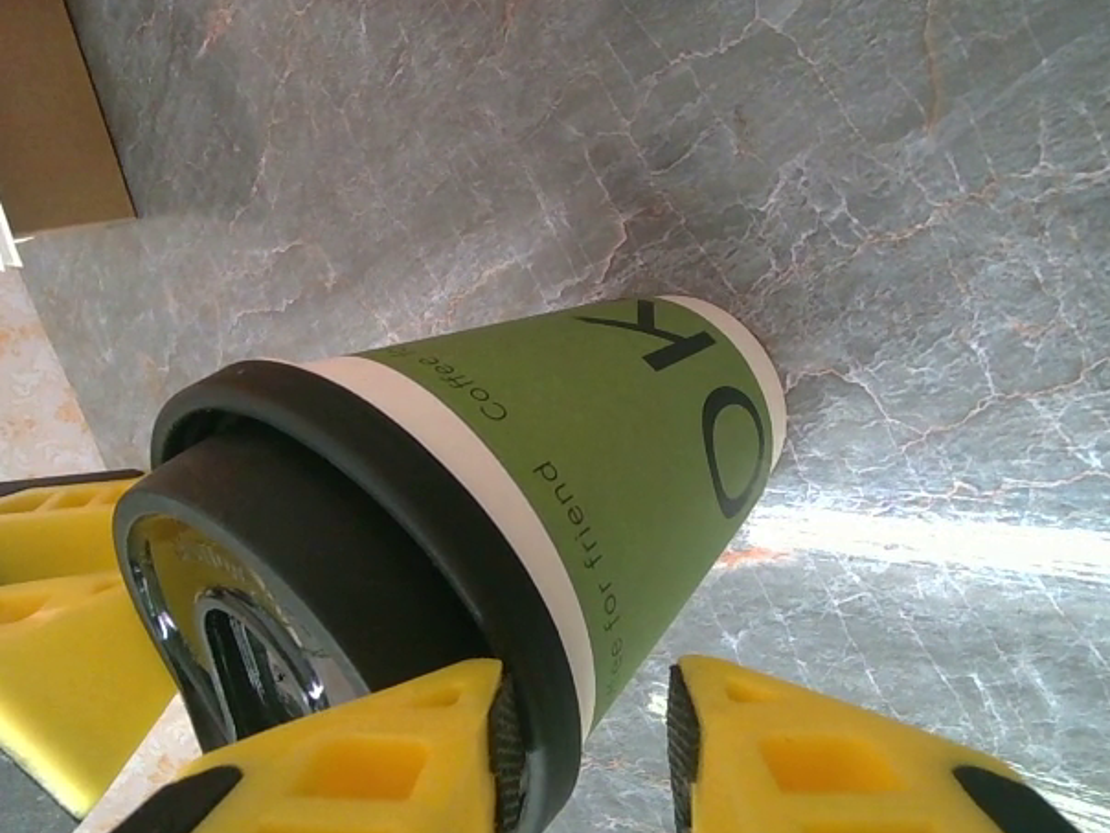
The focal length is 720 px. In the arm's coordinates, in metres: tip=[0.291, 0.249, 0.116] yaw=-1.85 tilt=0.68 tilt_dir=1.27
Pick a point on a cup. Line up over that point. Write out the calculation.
Cup: at (625, 442)
Going straight down, the gripper lands at: (875, 420)
Gap right in the picture ≈ -0.020 m
Gap up in the picture ≈ 0.017 m, ignoring height (the point only appears below the landing spot because of the viewpoint)
Picture right, in the arm's axes = (cos(yaw), sin(yaw)) = (cos(-1.85), sin(-1.85)) = (-0.276, -0.961)
Picture up, in the arm's axes = (-sin(yaw), cos(yaw)) = (0.961, -0.276)
Move = gap right * picture right + gap up * picture up = -0.020 * (-0.276, -0.961) + 0.017 * (0.961, -0.276) = (0.022, 0.015) m
Goal = tip + move = (0.291, 0.249) + (0.022, 0.015) = (0.313, 0.264) m
Distance to move = sqrt(0.022^2 + 0.015^2) = 0.027 m
Lined up before the move (within 0.02 m)? 0.027 >= 0.02, so no
